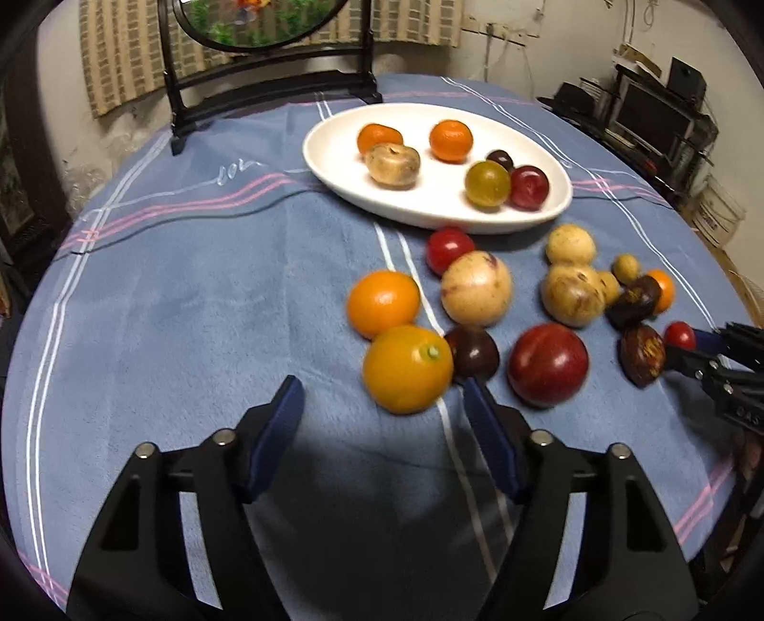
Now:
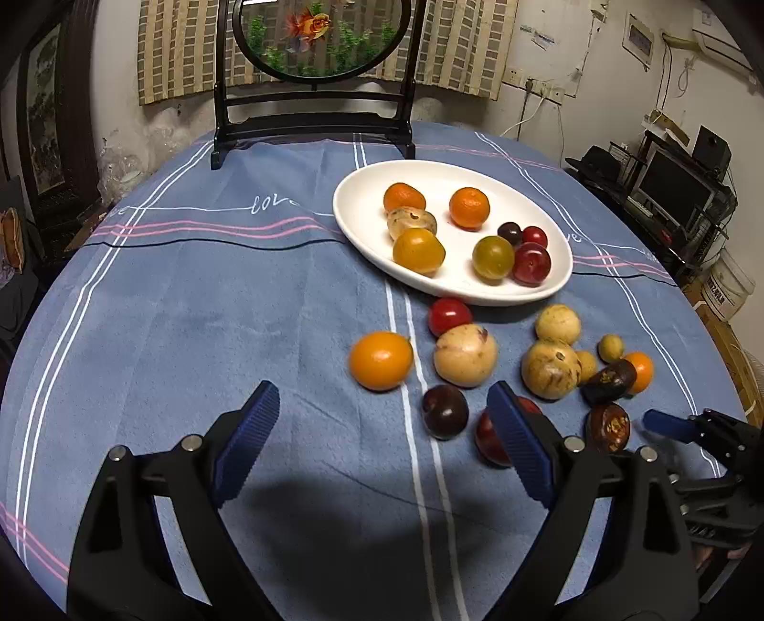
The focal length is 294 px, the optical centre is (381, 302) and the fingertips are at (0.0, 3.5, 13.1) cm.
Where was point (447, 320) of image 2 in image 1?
[448, 254]
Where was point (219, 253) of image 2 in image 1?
[189, 231]
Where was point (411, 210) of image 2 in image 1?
[389, 146]
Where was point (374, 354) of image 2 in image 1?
[375, 296]
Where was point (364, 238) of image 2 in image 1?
[342, 181]
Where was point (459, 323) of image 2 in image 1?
[462, 254]
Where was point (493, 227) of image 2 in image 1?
[479, 157]
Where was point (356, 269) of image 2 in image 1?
[339, 215]
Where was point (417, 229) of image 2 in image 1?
[398, 164]
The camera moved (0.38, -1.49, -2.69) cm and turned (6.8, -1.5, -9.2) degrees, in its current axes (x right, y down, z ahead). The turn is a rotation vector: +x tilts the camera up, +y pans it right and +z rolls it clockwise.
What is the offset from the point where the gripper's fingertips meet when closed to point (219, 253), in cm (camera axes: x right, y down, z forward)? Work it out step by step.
Same point in image 1: (189, 231)
Lens distortion: too large to triangulate
Depth ≈ 24.1 cm
Right of the camera ≈ -15.1 cm
Down from the camera ≈ -4.6 cm
Offset = (right, down, depth) − fingertips = (-15.1, -4.6, 24.1) − (0.0, 3.5, 13.1) = (-15.1, -8.1, 11.0) cm
Is that point where the fingertips would close? no
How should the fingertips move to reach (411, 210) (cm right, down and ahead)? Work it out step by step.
Same point in image 1: (389, 146)
Lens distortion: too large to triangulate
Depth ≈ 26.1 cm
Right of the camera ≈ 2.7 cm
Down from the camera ≈ -8.5 cm
Offset = (right, down, depth) − fingertips = (2.7, -8.5, 26.1) − (0.0, 3.5, 13.1) = (2.7, -12.0, 13.0) cm
Is that point where the fingertips would close? no
